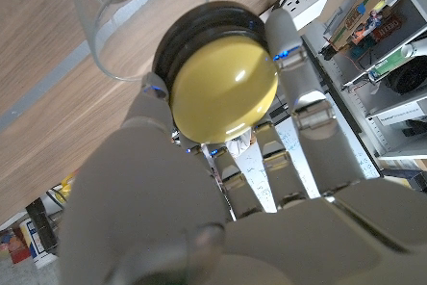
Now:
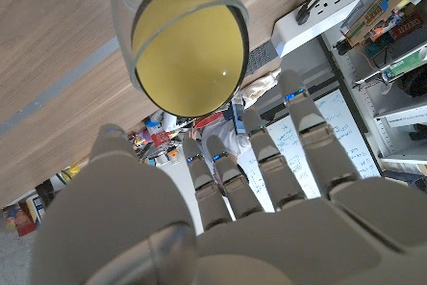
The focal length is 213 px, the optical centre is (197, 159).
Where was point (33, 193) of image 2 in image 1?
[25, 216]
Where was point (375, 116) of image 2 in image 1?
[367, 116]
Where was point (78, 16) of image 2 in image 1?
[45, 17]
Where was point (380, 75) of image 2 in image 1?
[367, 76]
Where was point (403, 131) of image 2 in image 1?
[396, 128]
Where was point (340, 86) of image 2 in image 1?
[330, 89]
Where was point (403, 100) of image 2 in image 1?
[392, 98]
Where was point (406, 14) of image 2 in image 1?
[384, 17]
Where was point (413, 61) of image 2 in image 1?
[396, 59]
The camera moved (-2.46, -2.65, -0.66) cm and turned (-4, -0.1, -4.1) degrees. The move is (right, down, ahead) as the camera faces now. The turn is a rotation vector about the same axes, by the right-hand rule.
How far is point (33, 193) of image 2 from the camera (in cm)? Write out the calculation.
In image 1: (25, 216)
Lens distortion: small, but non-square pixels can throw off triangulation
Depth by eye ≈ 97.9 cm
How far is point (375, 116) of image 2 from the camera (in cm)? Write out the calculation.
In image 1: (367, 116)
Lens distortion: small
Corrected for the turn = (367, 116) rotated by (4, 0.1, 4.1) degrees = (373, 113)
Parallax in y = 113 − 116 = -3 px, too small to triangulate
Depth by eye ≈ 176.3 cm
